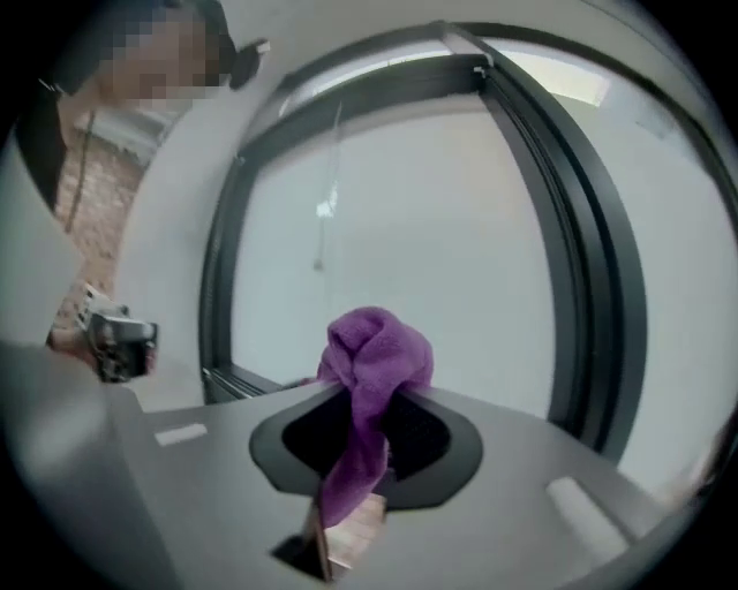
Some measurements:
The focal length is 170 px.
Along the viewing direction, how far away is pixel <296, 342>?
37.8 centimeters
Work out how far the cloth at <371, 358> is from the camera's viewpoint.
8.7 centimeters
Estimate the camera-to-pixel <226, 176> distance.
46.2 centimeters
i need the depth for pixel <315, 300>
36.7 centimeters
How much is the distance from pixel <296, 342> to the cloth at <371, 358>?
34.7 centimeters
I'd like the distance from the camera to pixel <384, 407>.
8.2 centimeters
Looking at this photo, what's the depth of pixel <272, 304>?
41.9 centimeters
